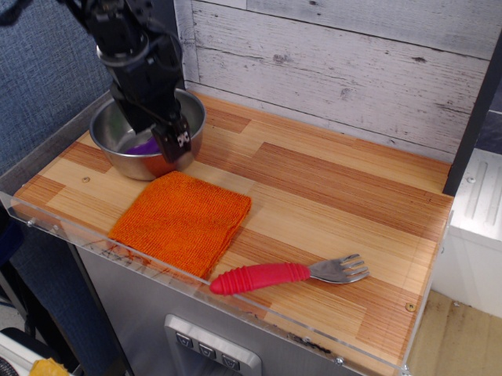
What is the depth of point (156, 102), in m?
0.384
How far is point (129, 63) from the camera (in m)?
0.350
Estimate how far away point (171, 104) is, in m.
0.381
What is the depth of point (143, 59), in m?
0.362
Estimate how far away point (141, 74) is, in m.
0.370
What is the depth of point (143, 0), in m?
0.345
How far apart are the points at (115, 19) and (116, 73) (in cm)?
5.8
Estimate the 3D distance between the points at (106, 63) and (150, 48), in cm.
3.4
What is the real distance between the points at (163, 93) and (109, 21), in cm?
7.6
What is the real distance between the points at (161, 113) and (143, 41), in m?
0.055
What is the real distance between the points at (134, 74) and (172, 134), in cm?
5.5
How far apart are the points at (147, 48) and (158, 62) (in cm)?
1.9
